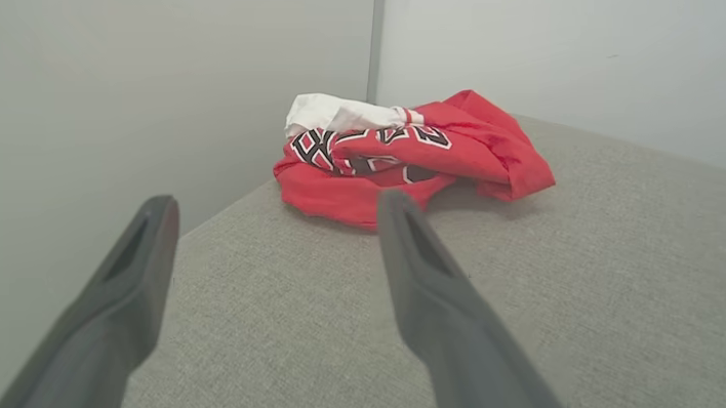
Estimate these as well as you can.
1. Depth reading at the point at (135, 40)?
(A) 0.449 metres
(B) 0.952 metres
(A) 0.449 metres
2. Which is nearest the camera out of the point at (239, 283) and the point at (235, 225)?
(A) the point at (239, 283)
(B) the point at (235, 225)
(A) the point at (239, 283)
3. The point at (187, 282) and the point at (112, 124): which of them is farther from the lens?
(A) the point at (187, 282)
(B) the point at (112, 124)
(B) the point at (112, 124)
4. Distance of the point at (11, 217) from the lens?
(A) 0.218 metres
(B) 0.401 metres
(B) 0.401 metres
